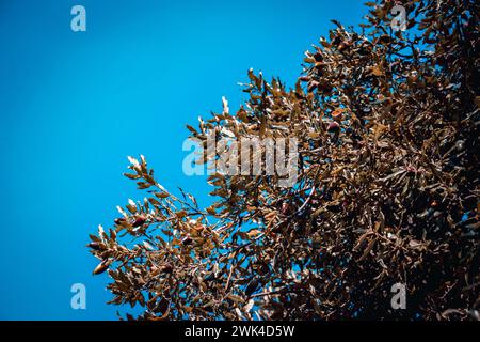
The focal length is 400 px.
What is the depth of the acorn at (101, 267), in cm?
378.7
